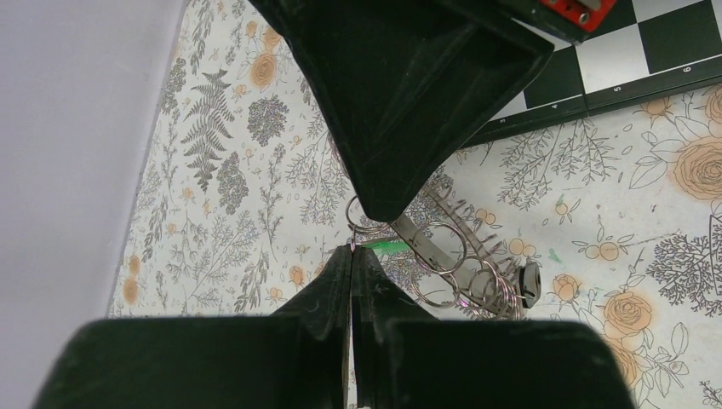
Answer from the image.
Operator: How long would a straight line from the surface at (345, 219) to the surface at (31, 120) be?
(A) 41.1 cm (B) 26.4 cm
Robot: A
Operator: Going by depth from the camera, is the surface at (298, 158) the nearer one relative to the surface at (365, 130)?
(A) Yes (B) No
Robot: B
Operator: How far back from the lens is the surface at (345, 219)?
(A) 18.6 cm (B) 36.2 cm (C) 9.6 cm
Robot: B
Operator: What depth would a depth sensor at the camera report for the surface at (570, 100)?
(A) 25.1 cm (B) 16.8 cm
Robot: A
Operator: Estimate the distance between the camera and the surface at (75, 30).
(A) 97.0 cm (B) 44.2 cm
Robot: B
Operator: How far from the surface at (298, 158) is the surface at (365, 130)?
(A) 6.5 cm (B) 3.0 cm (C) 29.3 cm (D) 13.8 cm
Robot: C
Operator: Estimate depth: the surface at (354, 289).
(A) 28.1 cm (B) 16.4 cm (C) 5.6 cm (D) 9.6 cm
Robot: D
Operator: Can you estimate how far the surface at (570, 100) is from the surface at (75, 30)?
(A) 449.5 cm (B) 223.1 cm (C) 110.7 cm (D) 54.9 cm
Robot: D
